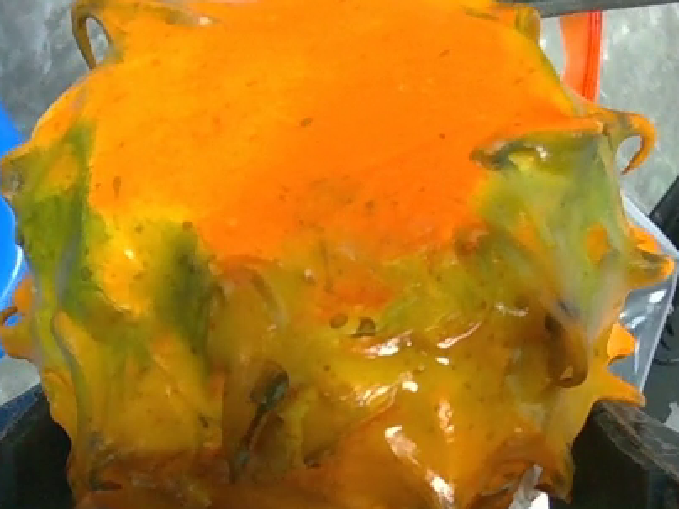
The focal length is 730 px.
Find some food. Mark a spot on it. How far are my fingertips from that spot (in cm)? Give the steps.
Where the fingertips would meet: at (339, 365), depth ≈ 14.9 cm
Food: at (338, 254), depth ≈ 7.4 cm
Forward = object depth − fingertip depth = 7.4 − 14.9 = -7.5 cm
Right of the fingertips ≈ 0.3 cm
Down from the fingertips ≈ -2.0 cm
Distance = √(forward² + right² + down²) = √((-7.5)² + 0.3² + (-2.0)²) = 7.8 cm
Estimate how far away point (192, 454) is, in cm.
7.8
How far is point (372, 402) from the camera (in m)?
0.074
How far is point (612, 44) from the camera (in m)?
0.518
